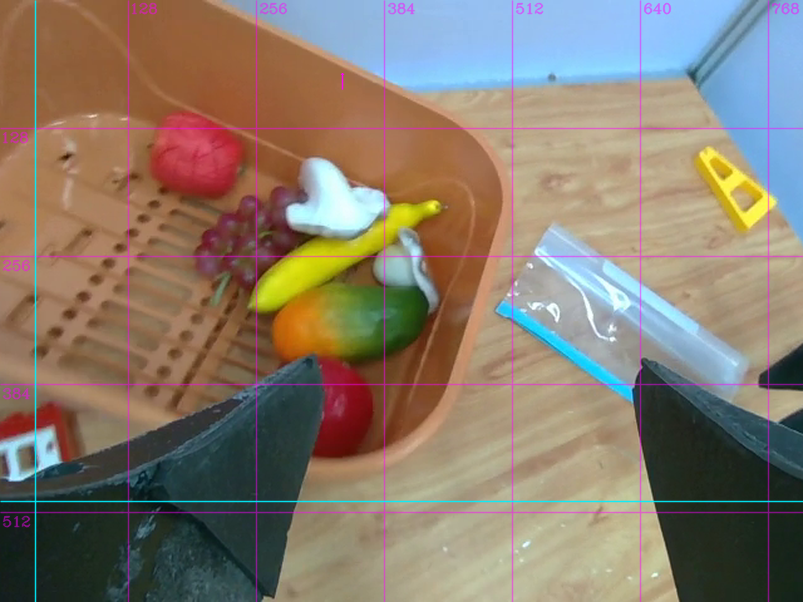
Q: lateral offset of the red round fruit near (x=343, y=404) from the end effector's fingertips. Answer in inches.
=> left by 3.5 inches
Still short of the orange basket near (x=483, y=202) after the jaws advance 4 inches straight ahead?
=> yep
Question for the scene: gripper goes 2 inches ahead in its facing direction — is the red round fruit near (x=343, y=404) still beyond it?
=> yep
